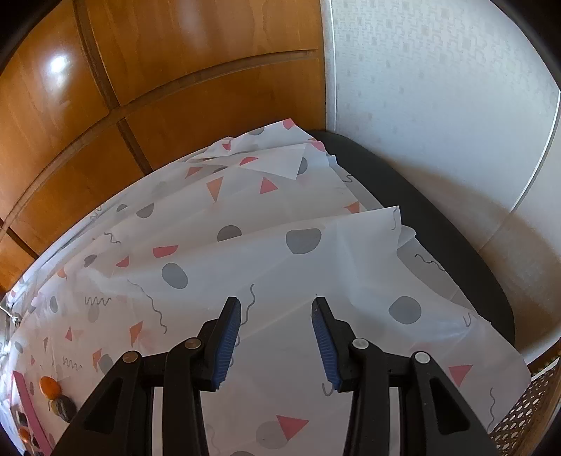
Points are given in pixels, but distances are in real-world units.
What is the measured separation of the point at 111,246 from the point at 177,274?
6.08 inches

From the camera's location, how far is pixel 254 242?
192mm

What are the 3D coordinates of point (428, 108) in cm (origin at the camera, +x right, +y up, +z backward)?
(21.9, 19.5, -20.3)

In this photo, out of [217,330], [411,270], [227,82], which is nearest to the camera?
[217,330]

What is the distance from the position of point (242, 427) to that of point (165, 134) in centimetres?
42.2

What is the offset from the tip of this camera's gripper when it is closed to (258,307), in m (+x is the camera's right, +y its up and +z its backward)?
(-0.017, -0.024, -0.072)

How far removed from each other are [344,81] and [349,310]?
0.41 m

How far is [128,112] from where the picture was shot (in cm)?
24.0

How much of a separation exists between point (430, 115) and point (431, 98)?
28 millimetres

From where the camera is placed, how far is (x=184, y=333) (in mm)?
196

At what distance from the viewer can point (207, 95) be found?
287 mm

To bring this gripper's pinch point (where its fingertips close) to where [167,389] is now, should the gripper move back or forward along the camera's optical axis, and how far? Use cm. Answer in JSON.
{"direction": "back", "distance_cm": 7.9}

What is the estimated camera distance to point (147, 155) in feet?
1.03

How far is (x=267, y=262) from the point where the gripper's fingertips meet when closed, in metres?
0.07

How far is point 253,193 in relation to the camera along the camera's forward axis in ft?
0.93

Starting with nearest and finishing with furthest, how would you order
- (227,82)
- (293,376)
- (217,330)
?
(217,330) → (293,376) → (227,82)

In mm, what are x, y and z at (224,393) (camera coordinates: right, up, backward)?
(-48, -137, -161)

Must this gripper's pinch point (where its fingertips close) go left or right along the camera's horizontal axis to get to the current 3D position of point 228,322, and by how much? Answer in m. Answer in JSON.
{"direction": "left", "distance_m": 0.023}

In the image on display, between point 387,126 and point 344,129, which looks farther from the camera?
point 344,129

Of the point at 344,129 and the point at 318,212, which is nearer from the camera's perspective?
the point at 318,212

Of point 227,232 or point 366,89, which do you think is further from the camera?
point 366,89

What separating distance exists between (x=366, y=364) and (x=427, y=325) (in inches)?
5.54

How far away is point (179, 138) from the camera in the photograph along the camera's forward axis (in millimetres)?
322

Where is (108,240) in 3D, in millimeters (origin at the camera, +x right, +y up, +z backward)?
(-249, 7, -252)

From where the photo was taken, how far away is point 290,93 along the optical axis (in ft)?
1.14

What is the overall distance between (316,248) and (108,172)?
379 millimetres

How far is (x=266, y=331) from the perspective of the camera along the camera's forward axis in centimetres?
19.1
